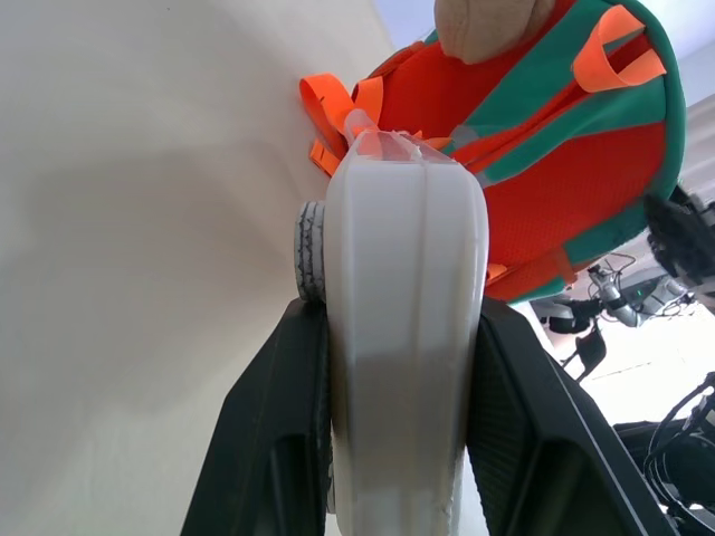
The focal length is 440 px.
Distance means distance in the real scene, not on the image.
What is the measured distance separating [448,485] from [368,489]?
0.048 ft

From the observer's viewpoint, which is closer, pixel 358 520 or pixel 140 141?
pixel 358 520

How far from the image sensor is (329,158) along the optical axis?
0.333 metres

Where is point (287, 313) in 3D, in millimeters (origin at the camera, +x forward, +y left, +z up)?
(79, 12, -8)

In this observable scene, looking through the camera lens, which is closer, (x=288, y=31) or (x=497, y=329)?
(x=497, y=329)

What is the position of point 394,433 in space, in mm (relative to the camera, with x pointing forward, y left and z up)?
(73, -6, -27)

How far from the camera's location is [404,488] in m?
0.079

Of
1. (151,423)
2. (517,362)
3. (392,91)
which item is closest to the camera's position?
(517,362)

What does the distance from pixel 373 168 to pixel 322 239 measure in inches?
0.68

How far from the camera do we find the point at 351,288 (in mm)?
67

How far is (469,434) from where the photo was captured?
2.98 inches

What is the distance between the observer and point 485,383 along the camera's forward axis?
0.068 metres

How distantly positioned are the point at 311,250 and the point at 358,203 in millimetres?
17

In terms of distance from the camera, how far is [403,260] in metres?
0.066

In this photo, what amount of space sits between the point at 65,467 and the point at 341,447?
0.112 m

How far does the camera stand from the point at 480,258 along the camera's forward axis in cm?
6.7

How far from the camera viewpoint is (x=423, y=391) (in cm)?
7.0

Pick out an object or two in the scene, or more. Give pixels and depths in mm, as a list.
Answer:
- white case (406, 336): 68 mm
